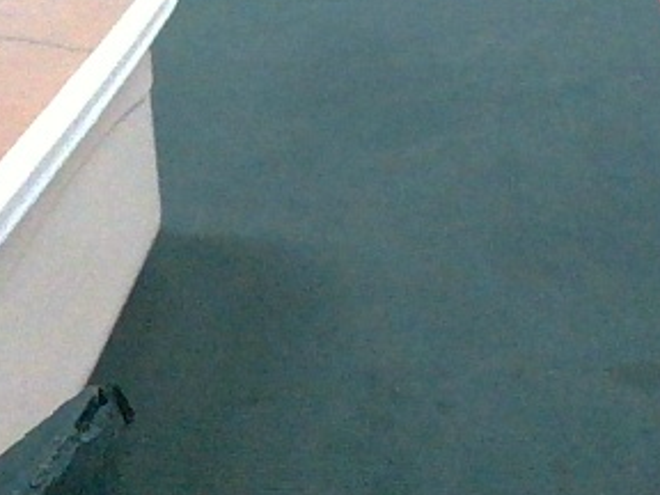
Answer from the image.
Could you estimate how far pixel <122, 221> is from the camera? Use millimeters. ~438 mm
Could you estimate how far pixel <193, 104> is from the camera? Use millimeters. ~684 mm
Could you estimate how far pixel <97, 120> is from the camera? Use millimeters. ~373 mm
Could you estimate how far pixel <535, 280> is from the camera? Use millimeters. ~486 mm
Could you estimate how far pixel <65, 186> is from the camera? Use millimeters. ~351 mm
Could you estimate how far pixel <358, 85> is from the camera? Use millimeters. ~708 mm
